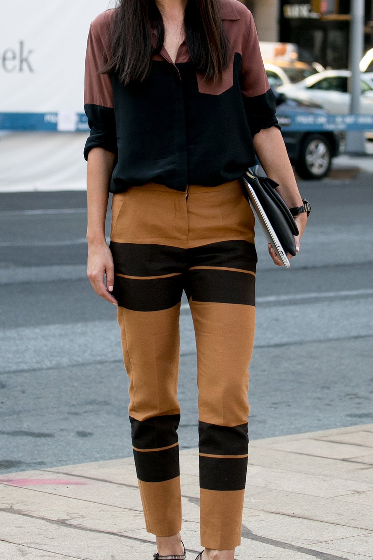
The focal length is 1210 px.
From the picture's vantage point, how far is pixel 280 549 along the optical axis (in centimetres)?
360

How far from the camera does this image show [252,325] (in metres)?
3.12

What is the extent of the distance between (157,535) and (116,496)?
991mm

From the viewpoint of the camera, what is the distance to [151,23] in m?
3.19

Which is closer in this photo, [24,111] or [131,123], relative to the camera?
[131,123]

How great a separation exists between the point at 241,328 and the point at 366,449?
1972 mm

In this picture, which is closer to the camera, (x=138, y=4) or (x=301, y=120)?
(x=138, y=4)

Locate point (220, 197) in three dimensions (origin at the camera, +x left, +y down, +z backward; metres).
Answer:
(-0.09, -0.21, -3.13)

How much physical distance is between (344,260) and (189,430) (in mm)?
5586

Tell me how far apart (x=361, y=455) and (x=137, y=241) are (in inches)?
80.2

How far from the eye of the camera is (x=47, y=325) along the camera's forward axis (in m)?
7.90

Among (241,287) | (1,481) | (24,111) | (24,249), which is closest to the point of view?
(241,287)

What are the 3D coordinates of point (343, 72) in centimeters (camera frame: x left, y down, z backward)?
(-384, -508, -2942)

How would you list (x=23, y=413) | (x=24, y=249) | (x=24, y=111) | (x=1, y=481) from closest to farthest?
1. (x=1, y=481)
2. (x=23, y=413)
3. (x=24, y=249)
4. (x=24, y=111)

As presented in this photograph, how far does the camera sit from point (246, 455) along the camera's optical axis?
3.17 metres

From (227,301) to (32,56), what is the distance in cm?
1500

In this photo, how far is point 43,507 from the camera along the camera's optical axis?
4055 mm

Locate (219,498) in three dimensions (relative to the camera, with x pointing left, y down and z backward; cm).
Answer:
(-8, 56, -311)

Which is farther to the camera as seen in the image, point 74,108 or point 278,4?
point 278,4

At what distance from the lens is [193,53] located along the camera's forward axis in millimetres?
3126

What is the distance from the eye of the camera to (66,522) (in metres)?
3.87

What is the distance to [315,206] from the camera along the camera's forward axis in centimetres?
1550

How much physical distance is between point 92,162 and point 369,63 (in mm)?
29931
